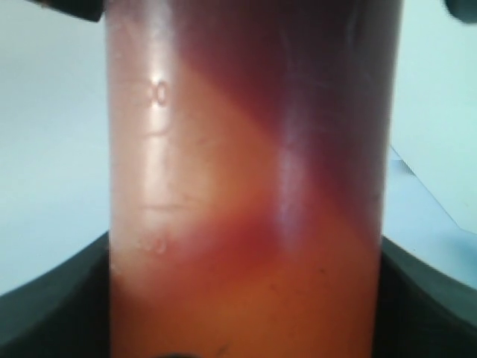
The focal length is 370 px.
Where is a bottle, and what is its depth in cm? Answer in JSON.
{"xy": [246, 186], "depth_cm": 7.5}
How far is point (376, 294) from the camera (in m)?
0.09
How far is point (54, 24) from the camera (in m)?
0.37
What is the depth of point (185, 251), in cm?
7.8
